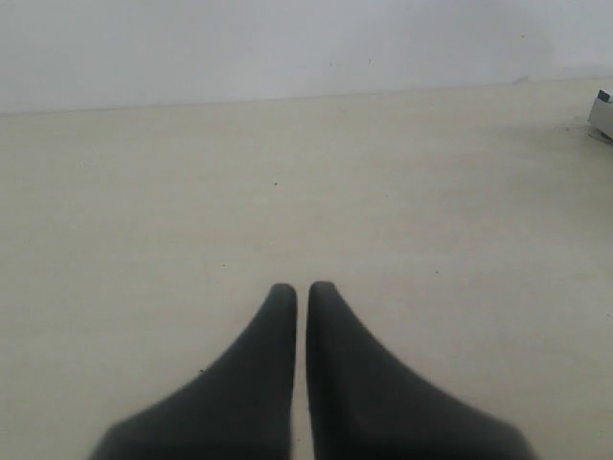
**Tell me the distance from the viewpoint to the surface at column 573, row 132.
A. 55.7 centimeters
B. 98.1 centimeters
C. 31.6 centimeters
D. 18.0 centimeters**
A. 55.7 centimeters

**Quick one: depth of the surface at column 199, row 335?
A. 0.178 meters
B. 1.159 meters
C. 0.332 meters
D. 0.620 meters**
C. 0.332 meters

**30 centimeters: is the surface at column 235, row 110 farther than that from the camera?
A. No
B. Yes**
B. Yes

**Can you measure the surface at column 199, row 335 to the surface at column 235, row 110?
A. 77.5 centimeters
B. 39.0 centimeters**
B. 39.0 centimeters

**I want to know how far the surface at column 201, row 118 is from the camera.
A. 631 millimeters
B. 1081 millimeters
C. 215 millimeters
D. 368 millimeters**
A. 631 millimeters

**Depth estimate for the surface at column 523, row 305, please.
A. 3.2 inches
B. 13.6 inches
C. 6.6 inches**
B. 13.6 inches

